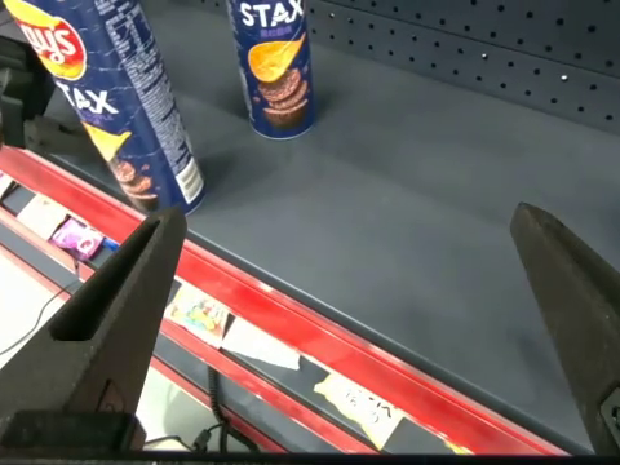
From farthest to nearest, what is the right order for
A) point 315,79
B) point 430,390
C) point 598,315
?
point 315,79 > point 430,390 > point 598,315

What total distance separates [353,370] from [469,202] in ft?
0.554

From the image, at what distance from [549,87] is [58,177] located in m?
0.471

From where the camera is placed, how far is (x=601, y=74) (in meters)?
0.369

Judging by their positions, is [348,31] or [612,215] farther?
[348,31]

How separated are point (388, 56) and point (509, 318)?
1.019 ft

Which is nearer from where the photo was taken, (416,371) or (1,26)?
(416,371)

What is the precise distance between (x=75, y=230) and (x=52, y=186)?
52.2cm

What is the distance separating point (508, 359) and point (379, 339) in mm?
84

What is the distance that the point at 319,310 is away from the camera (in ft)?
1.007

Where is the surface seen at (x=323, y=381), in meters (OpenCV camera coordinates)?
(0.022, 0.240, 0.683)

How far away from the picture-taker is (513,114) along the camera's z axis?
0.419m

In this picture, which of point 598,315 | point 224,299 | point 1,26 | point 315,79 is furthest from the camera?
point 1,26

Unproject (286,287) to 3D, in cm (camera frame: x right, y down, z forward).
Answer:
(-1.8, 4.1, 31.6)

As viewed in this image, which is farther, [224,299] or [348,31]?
[348,31]

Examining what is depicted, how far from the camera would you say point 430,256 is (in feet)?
1.064

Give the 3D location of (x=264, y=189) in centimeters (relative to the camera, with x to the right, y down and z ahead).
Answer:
(-4.0, -3.7, 37.5)

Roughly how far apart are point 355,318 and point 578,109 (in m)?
0.301

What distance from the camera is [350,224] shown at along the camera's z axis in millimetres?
346

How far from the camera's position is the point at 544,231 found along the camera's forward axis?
107 millimetres

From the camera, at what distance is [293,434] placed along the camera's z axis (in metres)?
1.022

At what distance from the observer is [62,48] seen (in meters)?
0.215

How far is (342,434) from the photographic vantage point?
2.146 ft
